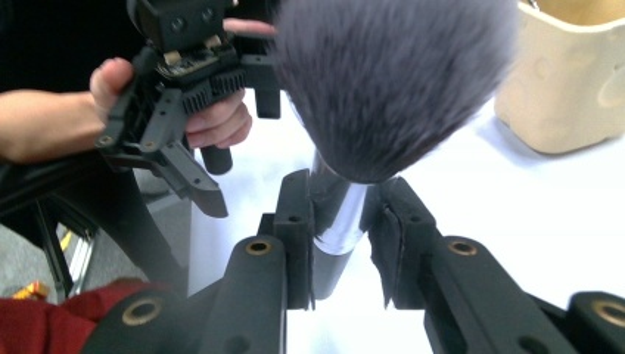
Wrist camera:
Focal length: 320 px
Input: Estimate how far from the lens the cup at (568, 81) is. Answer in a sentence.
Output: From where the picture was taken, the cup at (568, 81) is about 21.3 cm away.
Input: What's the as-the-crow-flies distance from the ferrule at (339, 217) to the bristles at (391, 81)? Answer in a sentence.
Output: The Euclidean distance from the ferrule at (339, 217) to the bristles at (391, 81) measures 4.3 cm.
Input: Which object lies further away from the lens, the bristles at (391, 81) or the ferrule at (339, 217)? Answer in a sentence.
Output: Between the bristles at (391, 81) and the ferrule at (339, 217), the greater distance from the camera belongs to the ferrule.
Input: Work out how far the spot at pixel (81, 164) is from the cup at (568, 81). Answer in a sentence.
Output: Measured in 3D, the distance from the spot at pixel (81, 164) to the cup at (568, 81) is 45.5 cm.
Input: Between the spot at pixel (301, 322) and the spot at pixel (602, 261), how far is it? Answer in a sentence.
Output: The Euclidean distance from the spot at pixel (602, 261) to the spot at pixel (301, 322) measures 19.9 cm.
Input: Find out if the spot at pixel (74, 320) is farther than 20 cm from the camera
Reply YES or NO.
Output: YES
